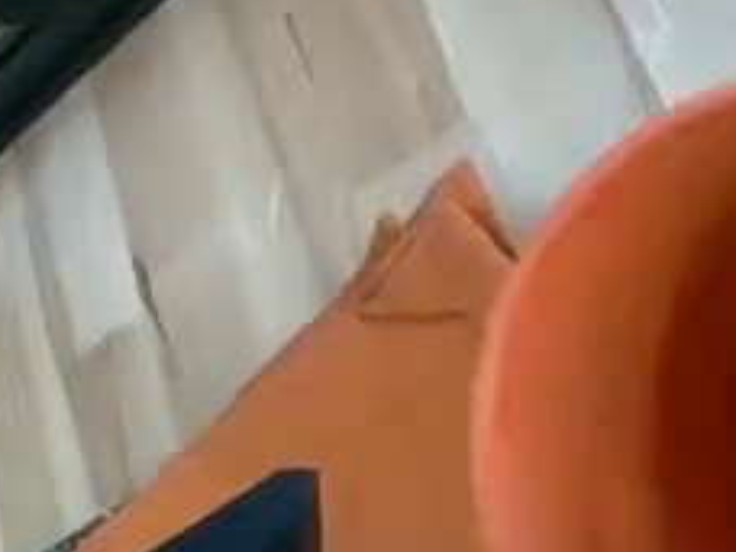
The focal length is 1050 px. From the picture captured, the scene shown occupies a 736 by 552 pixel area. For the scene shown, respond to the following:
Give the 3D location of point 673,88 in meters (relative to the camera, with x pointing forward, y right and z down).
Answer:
(0.244, 0.073, -0.044)

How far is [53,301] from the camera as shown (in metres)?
0.382

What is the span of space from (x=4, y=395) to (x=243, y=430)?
13.9 centimetres

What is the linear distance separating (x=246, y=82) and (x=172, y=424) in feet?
0.362

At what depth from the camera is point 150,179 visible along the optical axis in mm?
361

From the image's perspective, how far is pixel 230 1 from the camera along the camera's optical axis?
13.93 inches

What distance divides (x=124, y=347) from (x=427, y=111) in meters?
0.133

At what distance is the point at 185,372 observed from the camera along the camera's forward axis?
1.073 ft

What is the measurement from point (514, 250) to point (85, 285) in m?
0.177

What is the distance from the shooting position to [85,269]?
374 mm

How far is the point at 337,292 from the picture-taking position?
29.3 cm

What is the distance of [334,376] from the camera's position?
0.886 feet

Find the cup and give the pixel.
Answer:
(727, 401)

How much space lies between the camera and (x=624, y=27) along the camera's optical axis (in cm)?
25.7

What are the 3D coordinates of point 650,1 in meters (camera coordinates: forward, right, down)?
(0.254, 0.070, -0.067)
